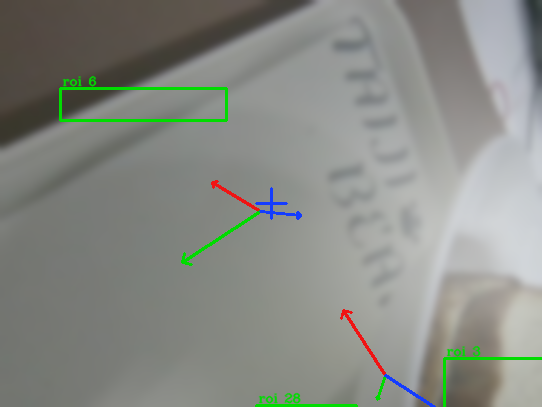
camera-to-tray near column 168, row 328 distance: 20.0 cm
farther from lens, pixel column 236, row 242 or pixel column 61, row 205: pixel column 236, row 242
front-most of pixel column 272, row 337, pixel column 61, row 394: pixel column 61, row 394
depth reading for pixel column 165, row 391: 19.7 cm
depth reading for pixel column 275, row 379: 23.2 cm
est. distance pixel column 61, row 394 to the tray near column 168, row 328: 3.8 cm
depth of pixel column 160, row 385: 19.6 cm
